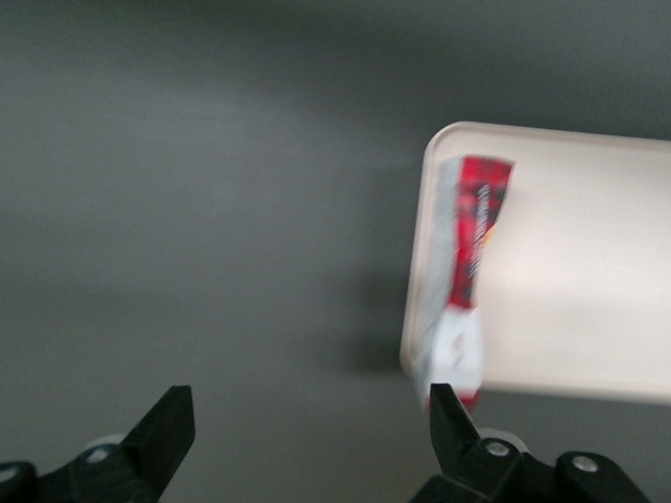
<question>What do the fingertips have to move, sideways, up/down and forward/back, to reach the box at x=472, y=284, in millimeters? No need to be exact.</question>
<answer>right: 122, up: 2 and forward: 169</answer>
